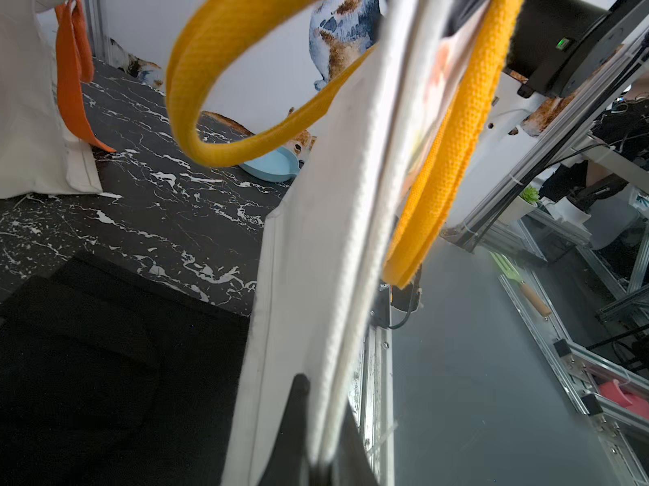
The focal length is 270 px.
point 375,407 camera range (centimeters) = 36.2
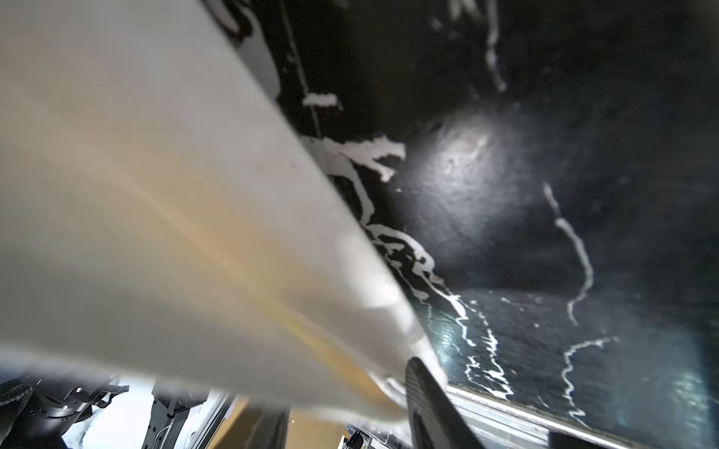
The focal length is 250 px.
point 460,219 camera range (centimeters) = 7.2
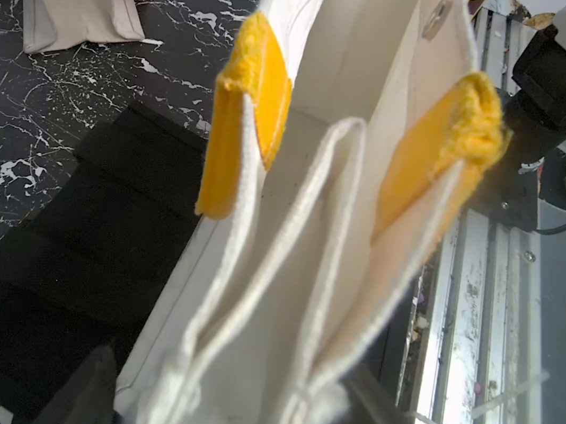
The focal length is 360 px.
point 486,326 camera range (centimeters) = 35.7
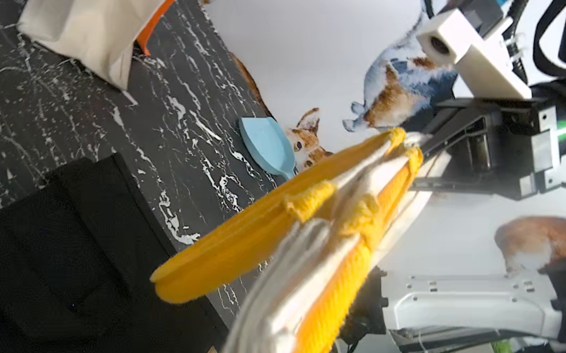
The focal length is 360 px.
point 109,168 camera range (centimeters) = 39.3
